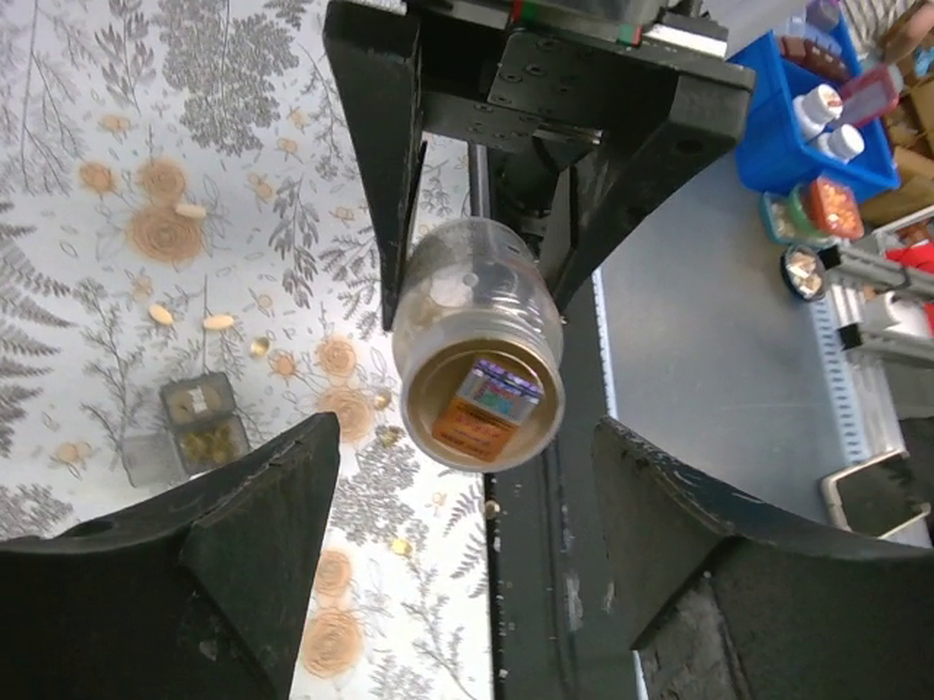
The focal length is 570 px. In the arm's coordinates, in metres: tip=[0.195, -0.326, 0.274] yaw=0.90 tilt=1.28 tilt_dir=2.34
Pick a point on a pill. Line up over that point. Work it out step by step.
Pill: at (161, 314)
Spot straight below the gripper: (461, 428)
Offset right in the image ≈ -0.105 m
Offset up in the image ≈ 0.122 m
Image right, in the arm's axes = (cos(yaw), sin(yaw)) = (cos(0.90), sin(0.90)) = (0.622, 0.783)
Image up, in the arm's axes = (-sin(yaw), cos(yaw)) = (-0.783, 0.622)
Move = offset right × image right + offset up × image up = -0.105 × (0.622, 0.783) + 0.122 × (-0.783, 0.622) = (-0.161, -0.006) m
New position = tip + move = (0.195, -0.326) + (-0.161, -0.006) = (0.034, -0.332) m
Length of the move = √((-0.161)² + (-0.006)²) = 0.161 m
Lined up to begin with (within 0.02 m)? 0.161 ≥ 0.02, so no
